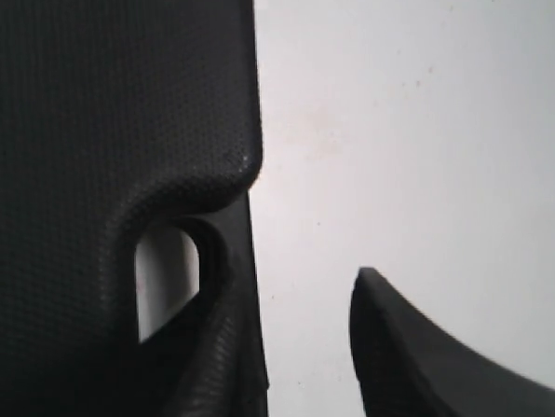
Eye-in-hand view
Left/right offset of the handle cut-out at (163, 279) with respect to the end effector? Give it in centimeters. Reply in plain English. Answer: 4.9 cm left to line up with the handle cut-out at (163, 279).
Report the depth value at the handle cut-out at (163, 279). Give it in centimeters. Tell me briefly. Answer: 16.5 cm or so.
